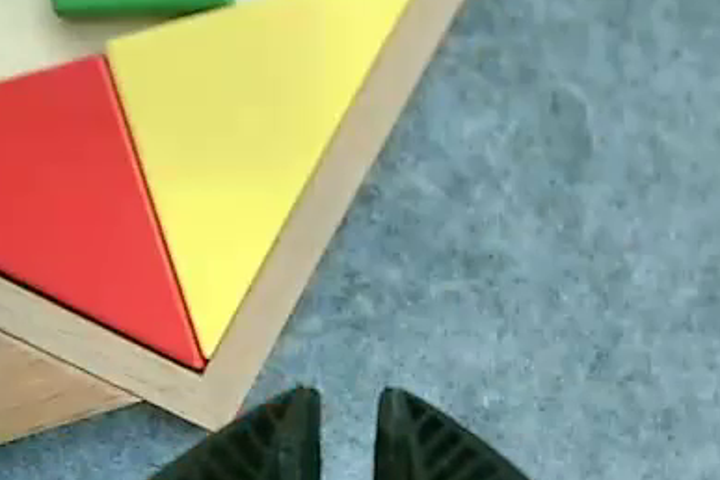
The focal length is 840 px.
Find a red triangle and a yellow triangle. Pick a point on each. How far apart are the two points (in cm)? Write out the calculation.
Red triangle: pixel (17, 172), depth ≈ 16.8 cm
Yellow triangle: pixel (237, 95), depth ≈ 17.1 cm
Difference in the image plane ≈ 4.6 cm
Depth difference = 17.1 - 16.8 = 0.3 cm
Total distance = √(difference in the image plane² + depth difference²) = √(4.6² + 0.3²) = 4.6 cm
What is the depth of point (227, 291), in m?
0.175
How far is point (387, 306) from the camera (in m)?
0.186
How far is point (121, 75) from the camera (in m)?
0.168
